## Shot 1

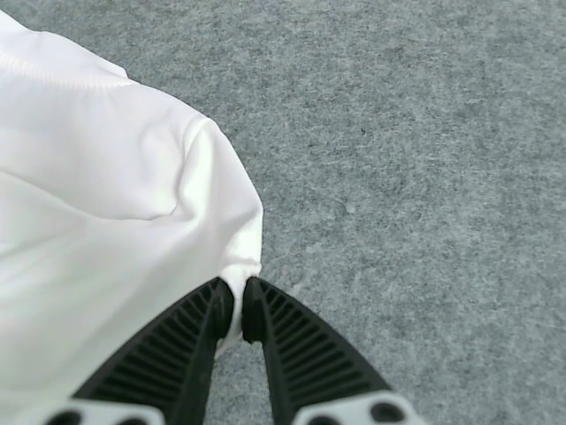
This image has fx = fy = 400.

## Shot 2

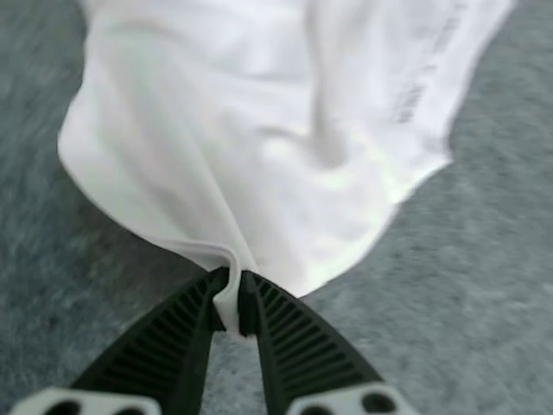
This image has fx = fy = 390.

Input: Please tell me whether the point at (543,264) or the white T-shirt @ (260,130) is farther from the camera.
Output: the point at (543,264)
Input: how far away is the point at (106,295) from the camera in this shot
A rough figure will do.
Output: 139 mm
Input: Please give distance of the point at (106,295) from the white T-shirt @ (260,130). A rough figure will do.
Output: 81 mm
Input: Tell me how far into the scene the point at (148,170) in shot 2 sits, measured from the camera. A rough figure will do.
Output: 139 mm
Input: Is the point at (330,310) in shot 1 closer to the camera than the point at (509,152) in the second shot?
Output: yes
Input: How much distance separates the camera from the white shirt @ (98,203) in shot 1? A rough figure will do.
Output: 167 mm
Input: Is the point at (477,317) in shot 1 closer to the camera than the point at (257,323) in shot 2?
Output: no
